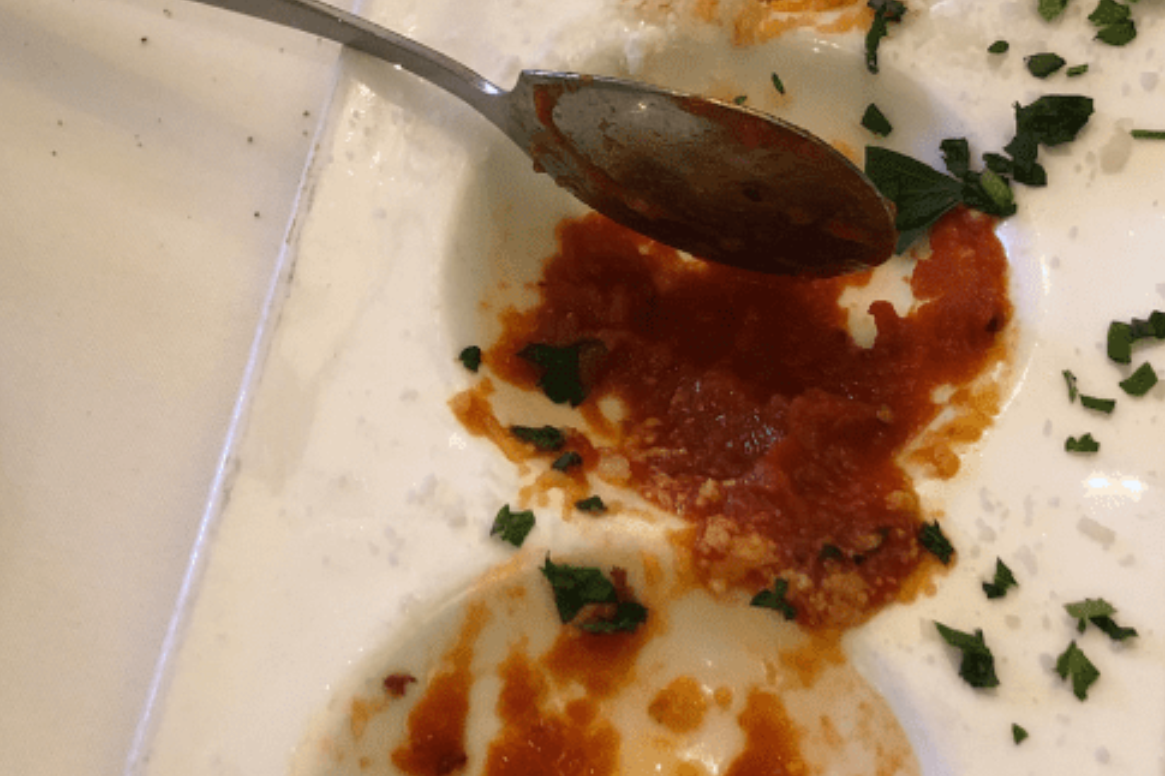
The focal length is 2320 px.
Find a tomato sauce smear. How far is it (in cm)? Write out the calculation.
Position in the image: (767, 404)
Edge pixels: (488, 356), (978, 433)
Size in pixels = √((978 - 488)² + (433 - 356)²) = 496 px
Physical size ≈ 6.7 cm
Depth = focal length × physical size / size in pixels = 2320 × 6.7 / 496 = 31.3 cm
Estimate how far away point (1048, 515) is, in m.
0.297
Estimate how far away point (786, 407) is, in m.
0.315
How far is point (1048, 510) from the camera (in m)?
0.297
